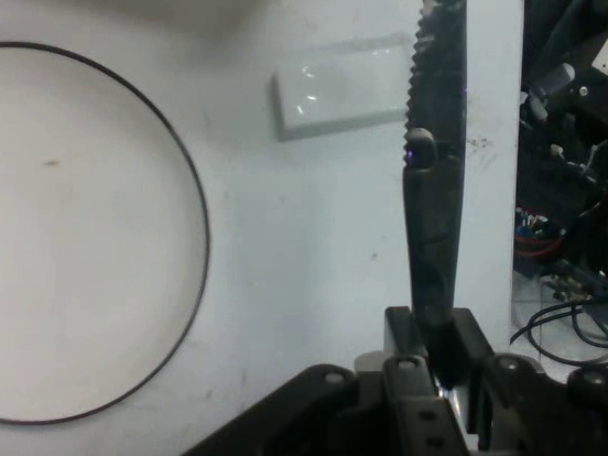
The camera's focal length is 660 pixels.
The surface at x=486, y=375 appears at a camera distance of 14 centimeters.
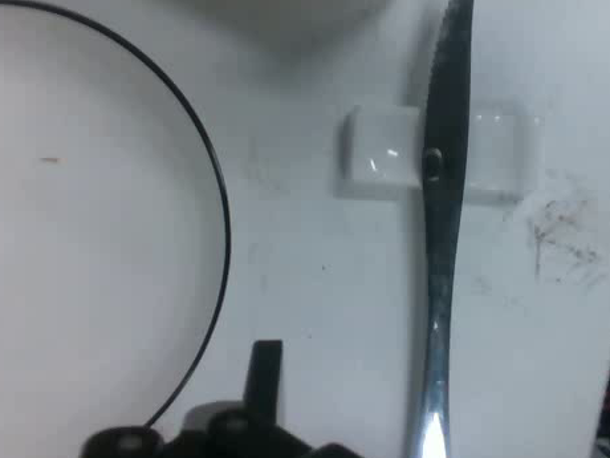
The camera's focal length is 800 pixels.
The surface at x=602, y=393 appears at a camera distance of 31 centimeters.
